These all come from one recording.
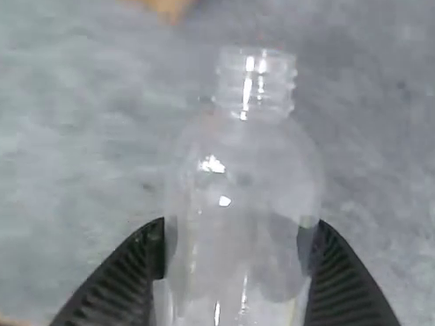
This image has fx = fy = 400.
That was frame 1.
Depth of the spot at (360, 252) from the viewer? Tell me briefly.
Its depth is about 218 mm.

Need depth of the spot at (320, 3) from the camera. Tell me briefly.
Somewhere near 182 mm.

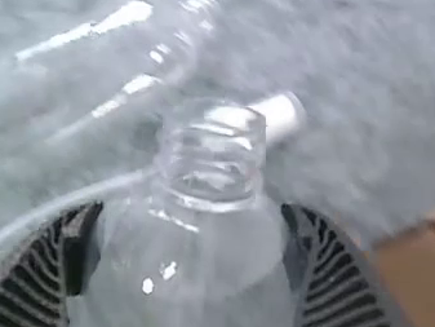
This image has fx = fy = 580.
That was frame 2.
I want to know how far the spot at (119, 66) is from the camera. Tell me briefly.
It's 259 mm away.

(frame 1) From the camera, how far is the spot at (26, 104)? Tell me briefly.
I'd say 190 mm.

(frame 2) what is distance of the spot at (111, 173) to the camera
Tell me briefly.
Its depth is about 240 mm.

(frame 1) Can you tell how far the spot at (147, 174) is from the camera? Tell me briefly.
About 200 mm from the camera.

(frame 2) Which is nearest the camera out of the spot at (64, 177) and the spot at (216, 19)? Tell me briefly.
The closer one is the spot at (64, 177).

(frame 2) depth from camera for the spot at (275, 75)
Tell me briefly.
Its depth is about 270 mm.

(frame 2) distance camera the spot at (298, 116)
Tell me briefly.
It's roughly 264 mm from the lens.

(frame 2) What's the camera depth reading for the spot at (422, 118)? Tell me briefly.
Around 275 mm.

